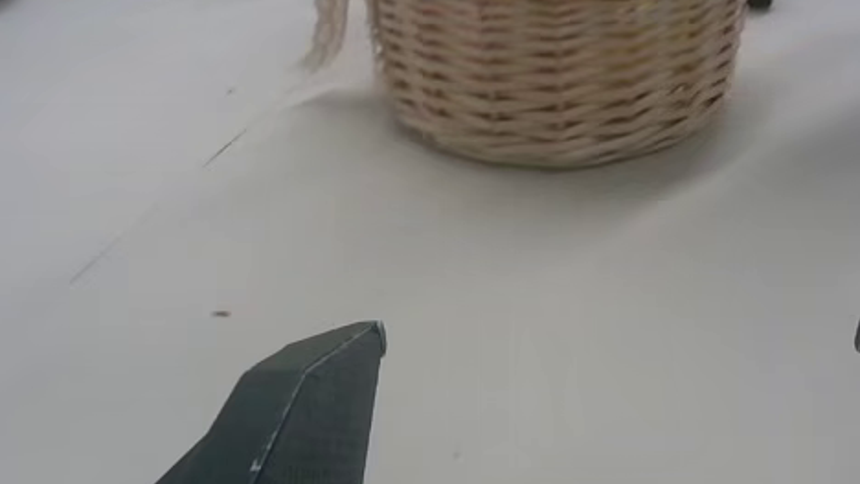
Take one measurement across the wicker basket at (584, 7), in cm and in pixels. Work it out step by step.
Actual size: about 17.4 cm
Edges: (370, 7), (745, 7)
Size in pixels = 745 - 370 = 375 px
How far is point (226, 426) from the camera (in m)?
0.069
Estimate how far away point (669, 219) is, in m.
0.318
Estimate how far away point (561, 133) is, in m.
0.328
